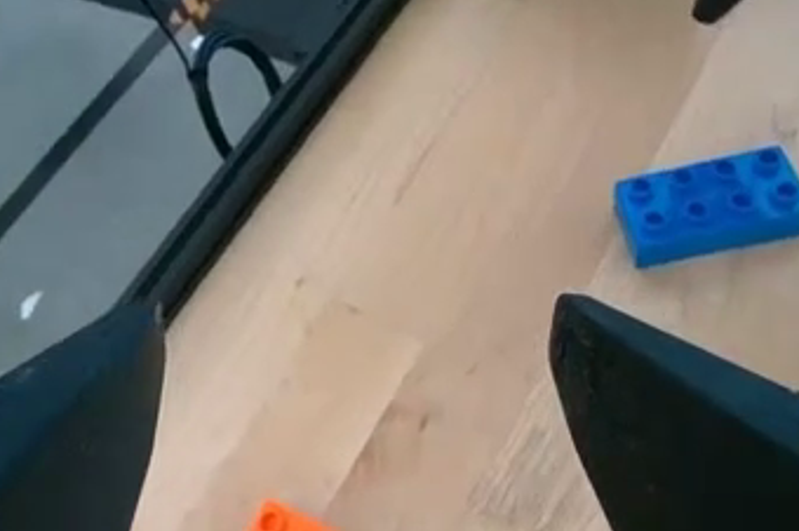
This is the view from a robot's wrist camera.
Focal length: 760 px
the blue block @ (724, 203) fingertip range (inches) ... 9.3
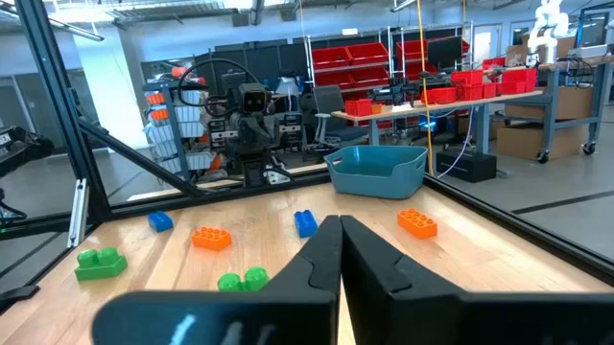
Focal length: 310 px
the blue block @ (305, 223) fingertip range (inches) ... 16.3
